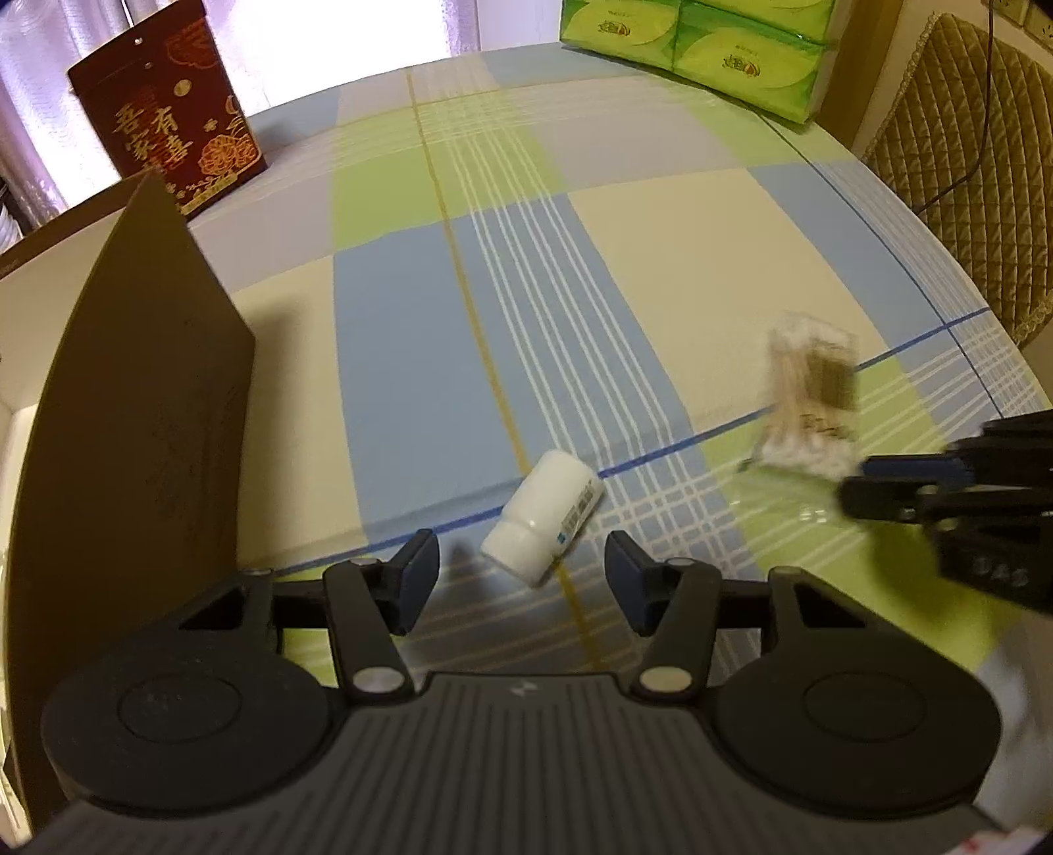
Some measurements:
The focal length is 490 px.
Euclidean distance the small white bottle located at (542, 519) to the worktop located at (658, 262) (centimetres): 16.4
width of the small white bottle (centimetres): 2.7
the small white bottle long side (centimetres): 4.7
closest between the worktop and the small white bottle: small white bottle
